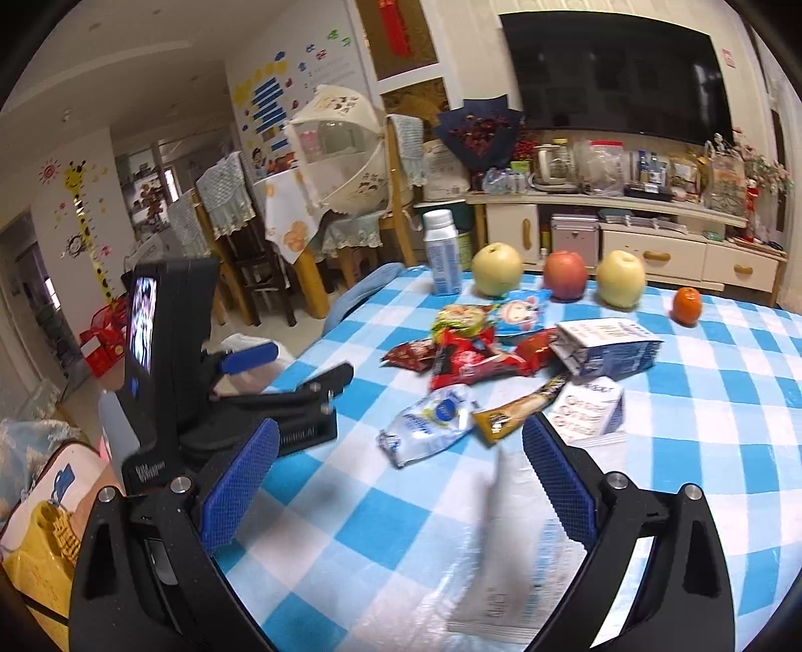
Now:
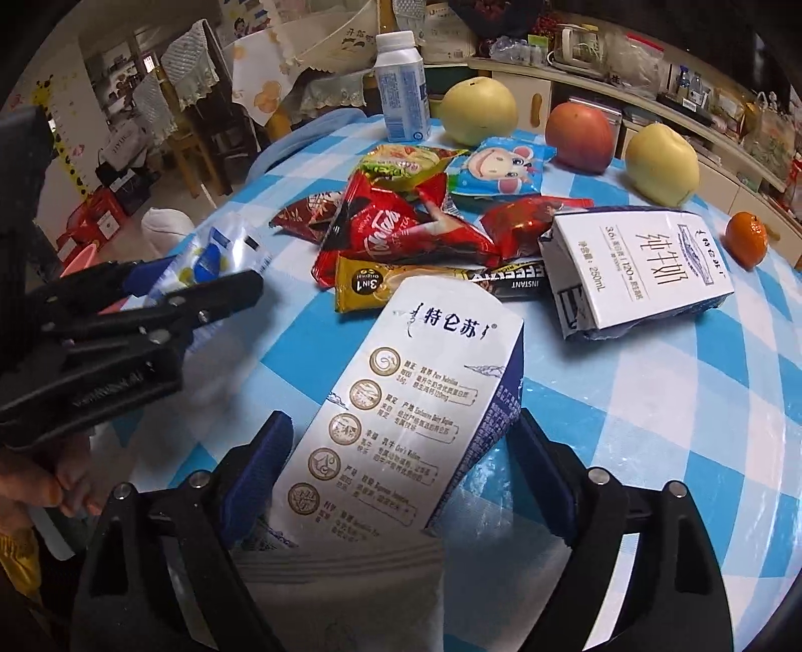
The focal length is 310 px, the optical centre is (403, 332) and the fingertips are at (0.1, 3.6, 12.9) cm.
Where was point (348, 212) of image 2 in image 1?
[447, 354]
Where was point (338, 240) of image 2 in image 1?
[444, 369]
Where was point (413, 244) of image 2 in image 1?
[485, 368]
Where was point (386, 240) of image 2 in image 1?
[471, 368]
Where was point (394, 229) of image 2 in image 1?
[474, 361]
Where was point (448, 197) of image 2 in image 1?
[495, 338]
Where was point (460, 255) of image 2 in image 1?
[508, 371]
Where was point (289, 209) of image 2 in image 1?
[396, 350]
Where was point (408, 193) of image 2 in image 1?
[472, 337]
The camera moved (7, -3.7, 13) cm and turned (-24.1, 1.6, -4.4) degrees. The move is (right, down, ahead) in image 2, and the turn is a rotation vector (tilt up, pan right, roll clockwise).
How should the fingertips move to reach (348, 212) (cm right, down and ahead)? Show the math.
In image 1: (447, 354)
Lens distortion: small
Without the rotation = (447, 354) rotated by (24.1, -1.6, 4.4) degrees = (444, 223)
Shift in x = 444 - 348 = 96 px
Pixels from centre = 444 - 403 = 41 px
Depth = (focal length * move right - pixels from centre * move ahead) / shift = (310 * 7 - 41 * 13) / 96 = (2170 - 533) / 96 = 1637 / 96 = 17.1 cm
Right of the camera ~ -3.2 cm
Down from the camera ~ -7.0 cm
From the fingertips = (right, down, depth) - fingertips = (-3.2, -7.0, 17.1) - (0.1, 3.6, 12.9) = (-3.3, -10.6, 4.2) cm
Between the fingers? no
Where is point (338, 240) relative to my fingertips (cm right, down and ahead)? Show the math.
In image 1: (444, 369)
Lens distortion: small
Without the rotation = (444, 369) rotated by (24.1, -1.6, 4.4) degrees = (439, 239)
Shift in x = 439 - 338 = 101 px
Pixels from centre = 439 - 403 = 36 px
Depth = (focal length * move right - pixels from centre * move ahead) / shift = (310 * 7 - 36 * 13) / 101 = (2170 - 468) / 101 = 1702 / 101 = 16.9 cm
Right of the camera ~ -3.7 cm
Down from the camera ~ -5.2 cm
From the fingertips = (right, down, depth) - fingertips = (-3.7, -5.2, 16.9) - (0.1, 3.6, 12.9) = (-3.8, -8.8, 4.0) cm
Between the fingers? no
